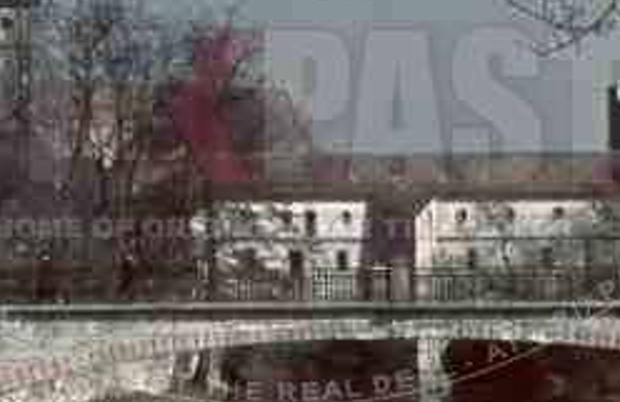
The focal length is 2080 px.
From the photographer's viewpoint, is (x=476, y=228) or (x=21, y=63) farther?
(x=476, y=228)

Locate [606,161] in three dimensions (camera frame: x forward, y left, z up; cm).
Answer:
(3146, -446, 60)

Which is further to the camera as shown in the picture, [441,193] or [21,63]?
[441,193]

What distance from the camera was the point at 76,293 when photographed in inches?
995

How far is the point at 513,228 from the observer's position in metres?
31.4

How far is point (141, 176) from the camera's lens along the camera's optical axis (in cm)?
2919

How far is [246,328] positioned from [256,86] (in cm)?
439

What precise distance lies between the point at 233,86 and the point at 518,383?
13.0 m

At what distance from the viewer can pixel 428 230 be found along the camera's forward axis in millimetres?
31165

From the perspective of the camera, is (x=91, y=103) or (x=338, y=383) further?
(x=338, y=383)

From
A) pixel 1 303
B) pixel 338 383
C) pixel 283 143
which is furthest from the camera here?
pixel 338 383

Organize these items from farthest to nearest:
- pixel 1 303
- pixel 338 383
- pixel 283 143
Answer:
1. pixel 338 383
2. pixel 283 143
3. pixel 1 303

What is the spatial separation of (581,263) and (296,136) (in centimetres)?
422

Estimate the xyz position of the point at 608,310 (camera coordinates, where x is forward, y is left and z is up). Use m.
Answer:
(24.79, -3.53, -1.30)

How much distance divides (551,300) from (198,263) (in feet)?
16.7

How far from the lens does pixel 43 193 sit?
26.7m

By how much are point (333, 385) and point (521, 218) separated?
224 inches

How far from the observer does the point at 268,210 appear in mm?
31556

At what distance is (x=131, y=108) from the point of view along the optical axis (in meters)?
28.4

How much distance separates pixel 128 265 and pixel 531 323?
552 cm

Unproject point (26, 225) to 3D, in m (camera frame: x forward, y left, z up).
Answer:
(25.68, 3.51, -0.31)

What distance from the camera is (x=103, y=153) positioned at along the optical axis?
2853 centimetres

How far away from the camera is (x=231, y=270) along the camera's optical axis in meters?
27.5
